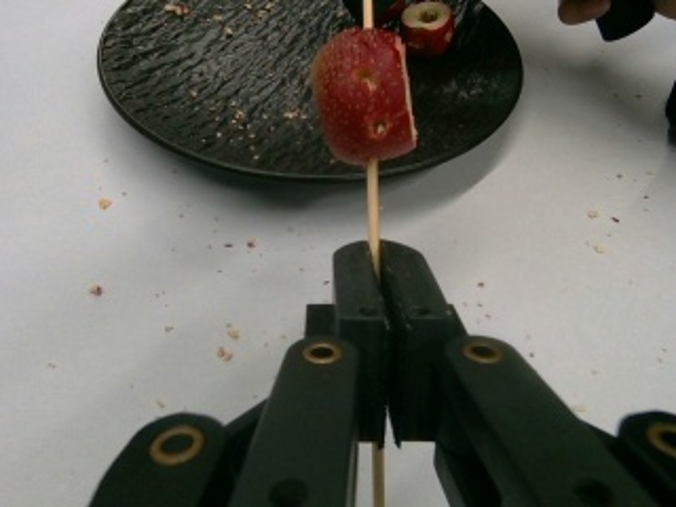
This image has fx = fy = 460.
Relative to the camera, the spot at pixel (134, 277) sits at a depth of 17 cm.
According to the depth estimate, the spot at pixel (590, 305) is 17 cm from the camera.
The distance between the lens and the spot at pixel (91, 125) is 21 cm.
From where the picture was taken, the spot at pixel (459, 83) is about 23 cm away.
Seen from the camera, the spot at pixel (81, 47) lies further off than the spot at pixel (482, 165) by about 4 cm.
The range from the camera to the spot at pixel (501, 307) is 17 cm.
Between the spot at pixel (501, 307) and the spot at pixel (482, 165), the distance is 8 cm.
